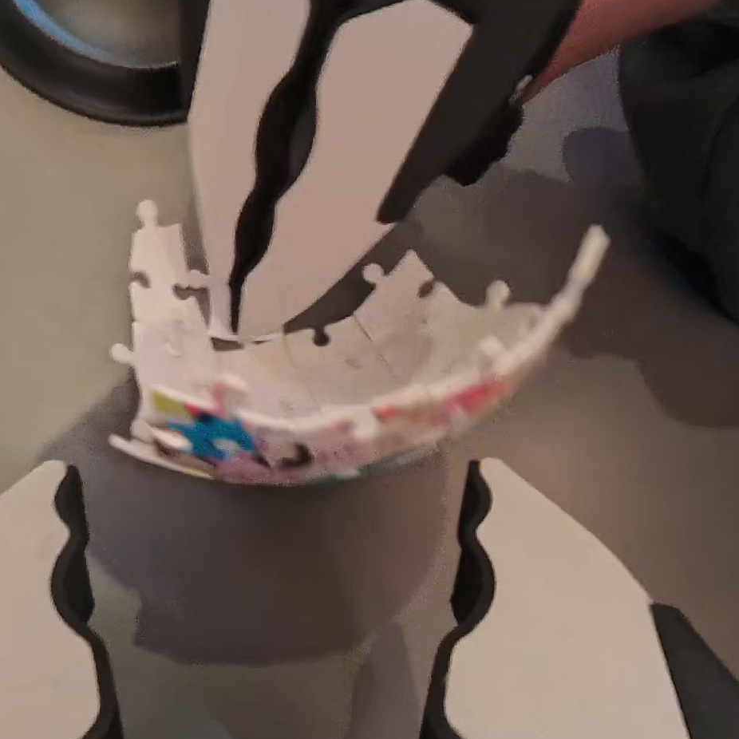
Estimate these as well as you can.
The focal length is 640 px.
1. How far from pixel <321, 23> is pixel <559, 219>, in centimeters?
Roughly 15.6 cm.
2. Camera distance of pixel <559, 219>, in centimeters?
Roughly 29.4 cm.
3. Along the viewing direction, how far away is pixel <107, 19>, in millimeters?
Roughly 230 mm.
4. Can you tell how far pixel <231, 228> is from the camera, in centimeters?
Roughly 17.8 cm.
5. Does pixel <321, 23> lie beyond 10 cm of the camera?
Yes.
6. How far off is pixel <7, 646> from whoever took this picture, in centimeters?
Roughly 6.9 cm.
